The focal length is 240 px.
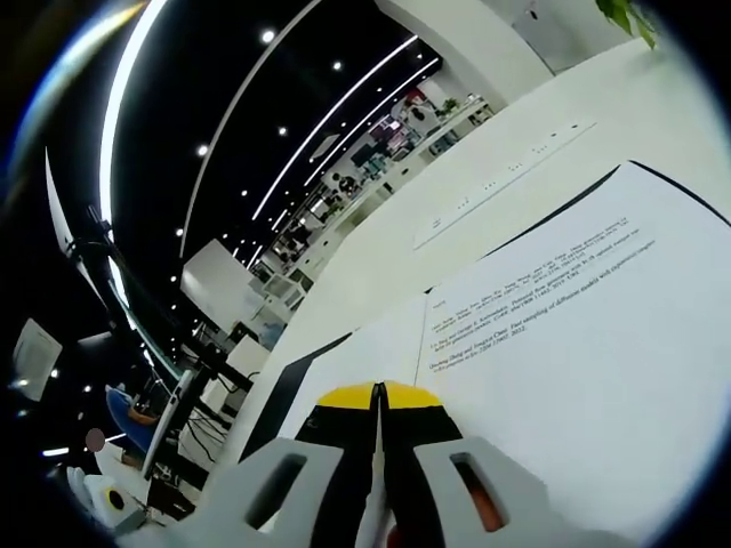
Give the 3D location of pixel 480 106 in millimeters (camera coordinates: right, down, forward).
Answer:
(947, -1552, 1602)

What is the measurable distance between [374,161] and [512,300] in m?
5.36

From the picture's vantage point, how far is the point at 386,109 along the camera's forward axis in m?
5.12

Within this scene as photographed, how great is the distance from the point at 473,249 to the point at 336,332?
0.663 feet

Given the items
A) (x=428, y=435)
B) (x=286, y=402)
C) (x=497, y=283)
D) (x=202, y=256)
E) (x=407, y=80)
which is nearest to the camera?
(x=428, y=435)

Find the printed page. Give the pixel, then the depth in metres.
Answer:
(571, 344), 0.071 metres

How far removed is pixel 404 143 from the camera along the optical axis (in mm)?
4270

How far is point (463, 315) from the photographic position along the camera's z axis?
14.1cm

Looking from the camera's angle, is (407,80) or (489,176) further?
(407,80)

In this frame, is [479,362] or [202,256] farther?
[202,256]

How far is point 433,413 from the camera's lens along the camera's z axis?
77 mm

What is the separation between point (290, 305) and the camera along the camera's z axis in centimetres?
320.8

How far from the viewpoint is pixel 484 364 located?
102 mm

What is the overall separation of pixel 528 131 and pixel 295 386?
535 mm

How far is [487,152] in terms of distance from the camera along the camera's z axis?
37.9cm

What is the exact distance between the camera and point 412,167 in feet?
6.42

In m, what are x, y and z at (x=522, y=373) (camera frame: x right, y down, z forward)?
(0.062, 0.040, 0.082)

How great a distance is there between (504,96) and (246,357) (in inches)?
133.32
